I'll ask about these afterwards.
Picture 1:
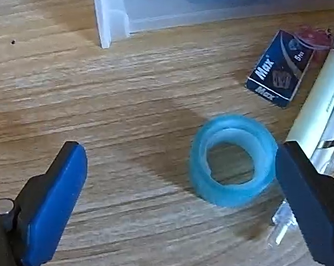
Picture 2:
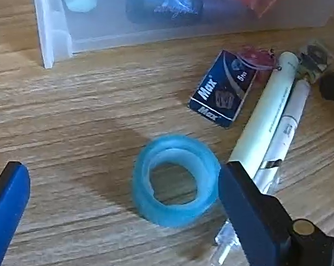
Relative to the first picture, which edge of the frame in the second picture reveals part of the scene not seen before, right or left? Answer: right
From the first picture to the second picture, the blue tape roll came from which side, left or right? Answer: right
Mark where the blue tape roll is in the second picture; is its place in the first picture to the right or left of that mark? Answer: right
